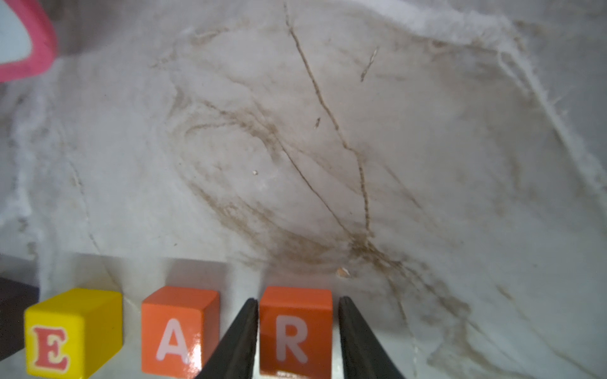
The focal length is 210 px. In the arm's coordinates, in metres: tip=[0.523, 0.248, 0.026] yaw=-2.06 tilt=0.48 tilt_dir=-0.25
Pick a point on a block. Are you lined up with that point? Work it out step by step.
Block: at (296, 311)
Where the gripper would land: (300, 310)
Gap right in the image ≈ 0.000 m
Gap up in the image ≈ 0.006 m
Image right, in the arm's axes = (cos(yaw), sin(yaw)) = (cos(-2.06), sin(-2.06)) = (-0.470, -0.883)
Image up, in the arm's axes = (-sin(yaw), cos(yaw)) = (0.883, -0.470)
Move = gap right × image right + gap up × image up = 0.000 × (-0.470, -0.883) + 0.006 × (0.883, -0.470) = (0.005, -0.003) m
Goal = tip + move = (0.523, 0.248) + (0.005, -0.003) = (0.528, 0.245) m
Length of the move = √(0.005² + (-0.003)²) = 0.006 m
Lined up (within 0.02 m)? 0.006 < 0.02, so yes
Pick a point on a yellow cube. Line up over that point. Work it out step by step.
Yellow cube: at (72, 324)
Where the gripper would land: (300, 310)
Gap right in the image ≈ -0.096 m
Gap up in the image ≈ -0.005 m
Image right, in the arm's axes = (cos(yaw), sin(yaw)) = (cos(-2.06), sin(-2.06)) = (-0.470, -0.883)
Image up, in the arm's axes = (-sin(yaw), cos(yaw)) = (0.883, -0.470)
Move = gap right × image right + gap up × image up = -0.096 × (-0.470, -0.883) + (-0.005) × (0.883, -0.470) = (0.041, 0.087) m
Goal = tip + move = (0.523, 0.248) + (0.041, 0.087) = (0.564, 0.335) m
Length of the move = √(0.041² + 0.087²) = 0.096 m
Lined up before the move (within 0.02 m)? 0.096 ≥ 0.02, so no
